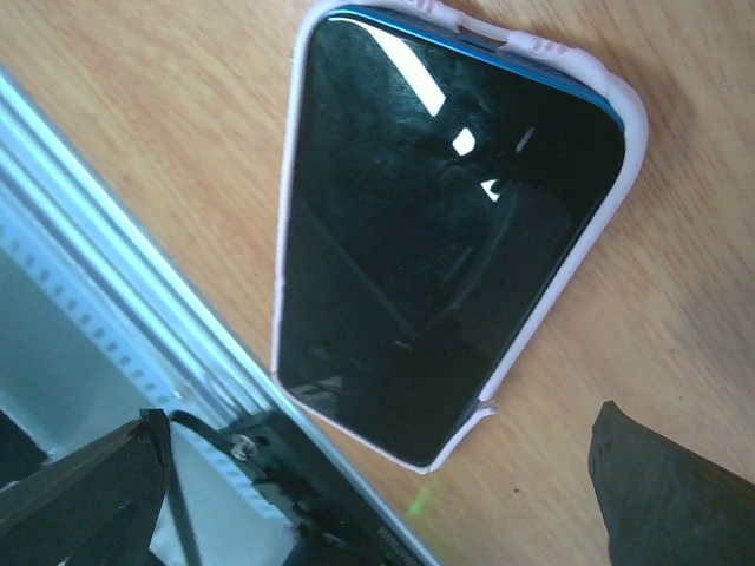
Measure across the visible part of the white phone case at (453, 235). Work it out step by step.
Physical size: about 7.5 cm
Edge pixels: (285, 137), (557, 296)
Apparent size = sqrt((557 - 285)^2 + (296 - 137)^2) = 315 px
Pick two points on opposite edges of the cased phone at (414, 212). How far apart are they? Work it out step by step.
Physical size: about 7.4 cm
Edge pixels: (286, 138), (557, 295)
Apparent size = sqrt((557 - 286)^2 + (295 - 138)^2) = 313 px
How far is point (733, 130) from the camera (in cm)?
8.2
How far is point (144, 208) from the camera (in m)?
0.193
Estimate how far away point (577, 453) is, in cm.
14.8
